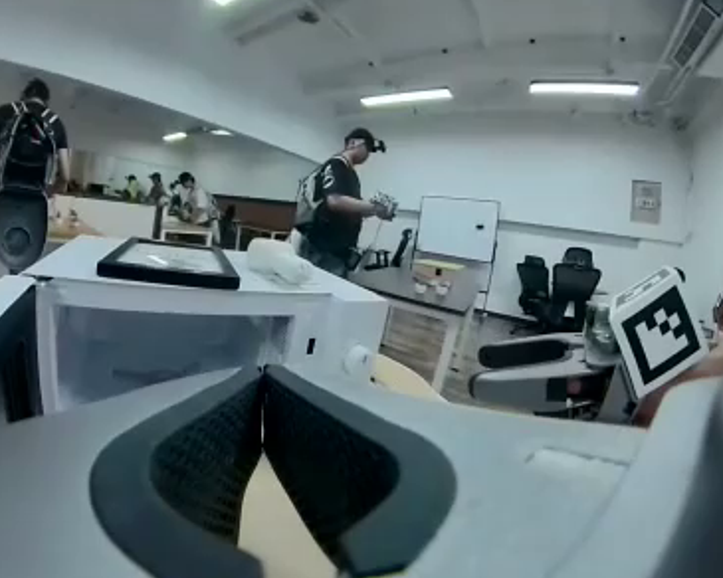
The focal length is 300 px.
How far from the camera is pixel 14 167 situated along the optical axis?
0.733m

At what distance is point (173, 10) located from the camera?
1912 mm

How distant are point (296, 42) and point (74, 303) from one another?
14.015ft

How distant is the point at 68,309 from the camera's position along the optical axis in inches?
13.66

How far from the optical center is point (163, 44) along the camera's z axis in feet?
6.624

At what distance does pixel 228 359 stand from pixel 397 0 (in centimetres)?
360.5

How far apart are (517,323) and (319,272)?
15.368 feet

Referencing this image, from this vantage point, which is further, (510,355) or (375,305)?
(375,305)

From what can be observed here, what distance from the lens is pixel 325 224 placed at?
197.0 cm

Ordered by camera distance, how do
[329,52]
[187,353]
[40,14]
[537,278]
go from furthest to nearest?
[537,278], [329,52], [40,14], [187,353]

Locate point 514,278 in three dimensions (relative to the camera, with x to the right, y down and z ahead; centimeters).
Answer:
(226.9, -9.4, 456.1)

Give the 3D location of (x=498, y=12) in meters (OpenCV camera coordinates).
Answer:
(1.684, -2.690, 2.361)

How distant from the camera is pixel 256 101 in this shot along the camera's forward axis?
11.277 ft

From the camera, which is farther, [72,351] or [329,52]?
[329,52]

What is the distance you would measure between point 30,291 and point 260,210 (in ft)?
19.943

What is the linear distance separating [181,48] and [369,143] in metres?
2.623

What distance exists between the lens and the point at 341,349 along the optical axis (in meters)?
0.405

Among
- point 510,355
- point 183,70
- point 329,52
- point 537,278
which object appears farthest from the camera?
point 537,278

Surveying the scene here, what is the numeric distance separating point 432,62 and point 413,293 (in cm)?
340.1

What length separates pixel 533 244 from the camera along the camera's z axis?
439.1cm

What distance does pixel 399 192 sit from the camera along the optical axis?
5.053m

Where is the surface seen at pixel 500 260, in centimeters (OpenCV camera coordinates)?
(208.8, -36.5, 460.1)

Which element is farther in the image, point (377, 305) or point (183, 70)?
point (183, 70)
